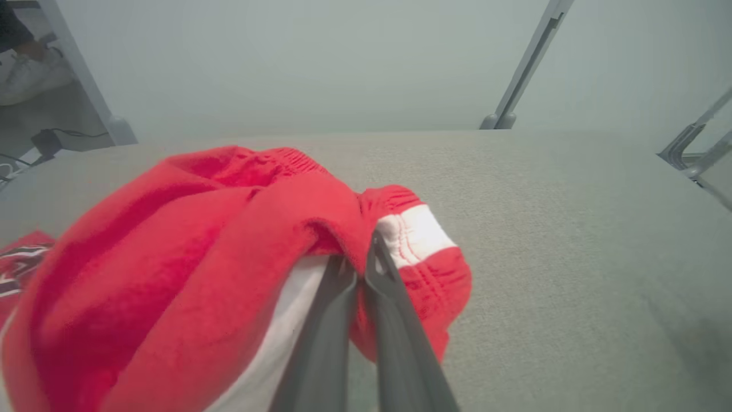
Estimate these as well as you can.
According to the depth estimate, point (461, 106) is 0.775 m from the camera.
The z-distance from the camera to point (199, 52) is 0.538 m.
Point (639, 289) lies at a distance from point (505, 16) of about 0.627 m.
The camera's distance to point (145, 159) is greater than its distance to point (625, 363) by 0.094 m.
